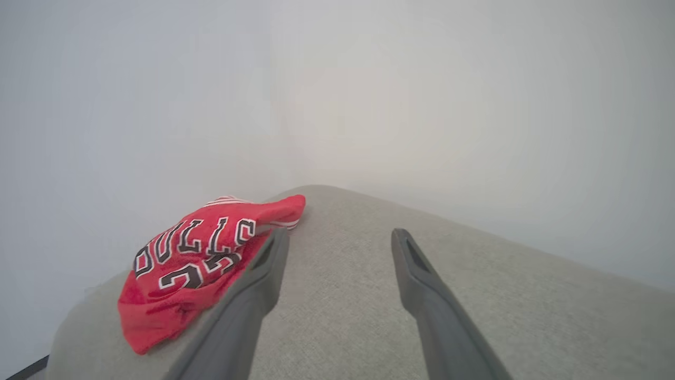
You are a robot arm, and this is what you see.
depth reading for the garment at pixel (190,264) (centimetres): 30.0
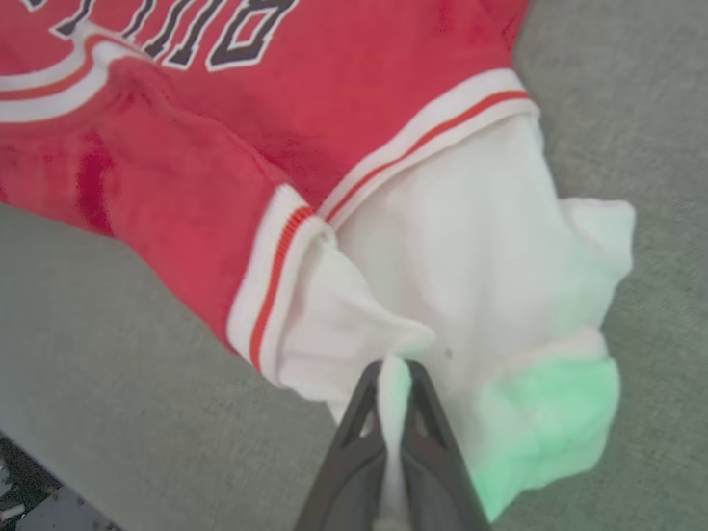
depth reading for pixel (289,308) (centimetres): 12.9
